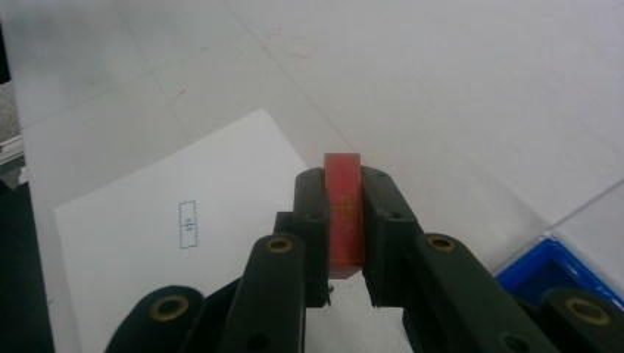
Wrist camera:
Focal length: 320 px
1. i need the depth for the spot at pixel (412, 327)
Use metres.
~0.072 m
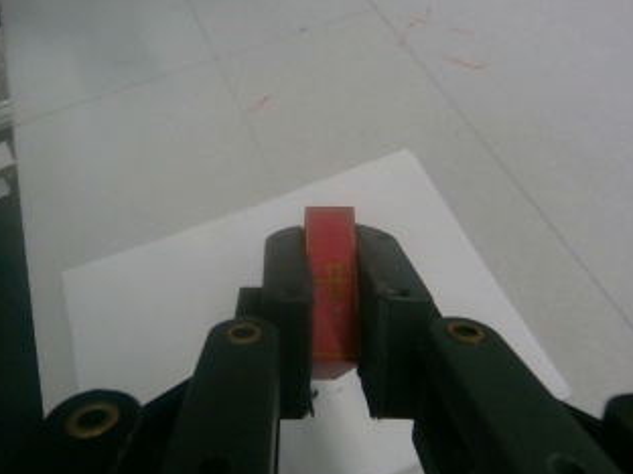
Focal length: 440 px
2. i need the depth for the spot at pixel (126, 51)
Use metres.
~0.229 m
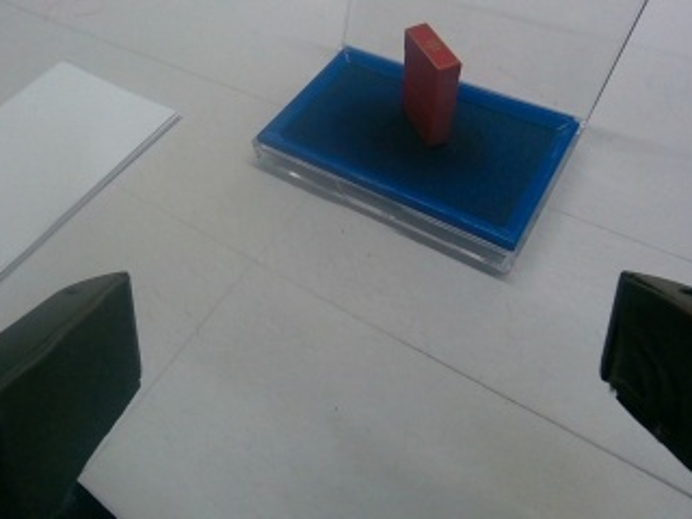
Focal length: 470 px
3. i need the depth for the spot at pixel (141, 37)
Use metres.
~0.316 m
